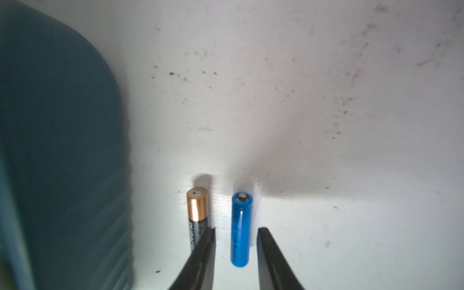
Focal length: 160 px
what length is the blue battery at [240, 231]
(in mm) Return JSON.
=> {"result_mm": 51}
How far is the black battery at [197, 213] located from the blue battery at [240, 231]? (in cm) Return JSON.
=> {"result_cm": 3.0}
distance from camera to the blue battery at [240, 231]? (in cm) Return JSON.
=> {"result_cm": 10.6}
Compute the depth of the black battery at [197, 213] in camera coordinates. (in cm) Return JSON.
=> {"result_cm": 10.4}
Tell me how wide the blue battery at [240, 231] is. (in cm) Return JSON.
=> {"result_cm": 1.3}
